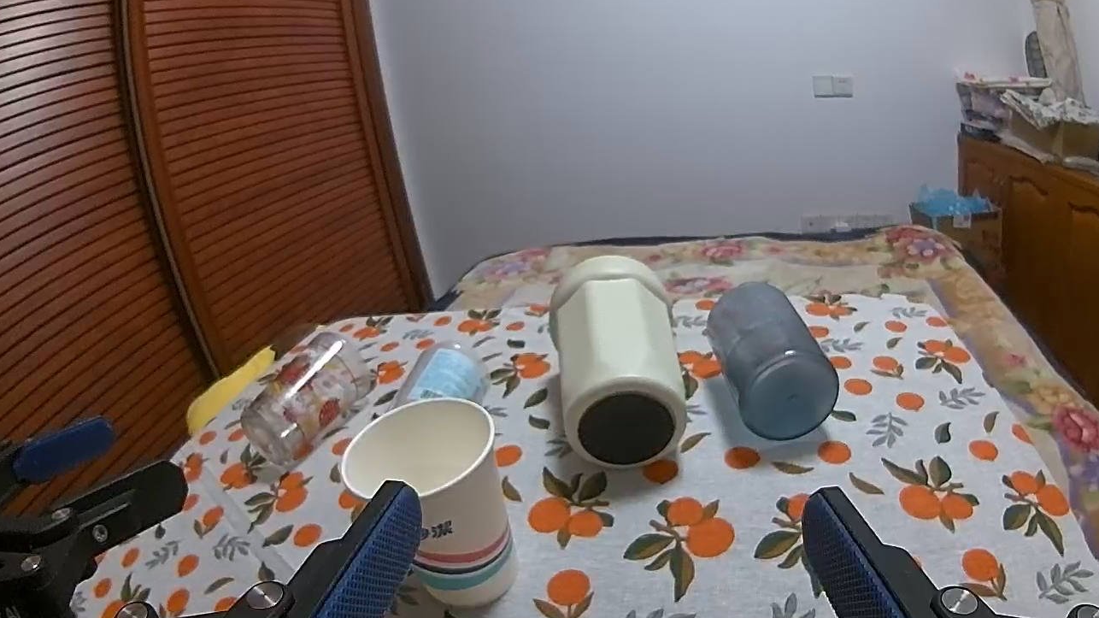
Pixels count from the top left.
the blue tumbler width across ... 5.8cm
depth to the cream mug ... 27.8cm
range the blue tumbler @ (772, 367) to the floral blanket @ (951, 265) ... 109.3cm
closest between the blue tumbler and the floral blanket ... the blue tumbler
